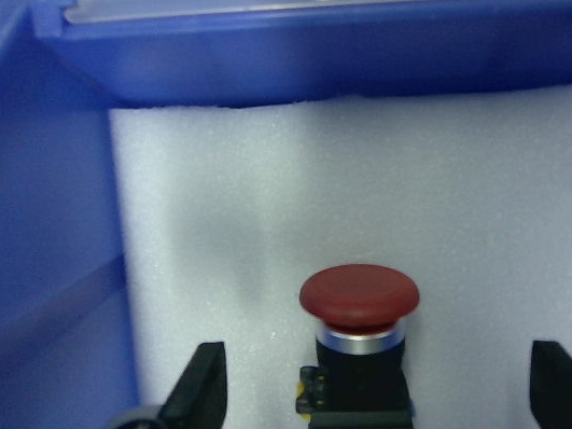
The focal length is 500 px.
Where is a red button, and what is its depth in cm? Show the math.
Location: (359, 299)
Endpoints: (300, 298), (418, 298)
Size in the image = 418 - 300 = 118 px
True size ~ 3.7 cm
Distance from the camera = focal length * true size / size in the image = 500 * 3.7 / 118 = 15.7 cm
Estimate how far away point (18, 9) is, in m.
0.135
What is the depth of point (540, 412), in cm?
14.0
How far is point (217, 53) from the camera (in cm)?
15.0
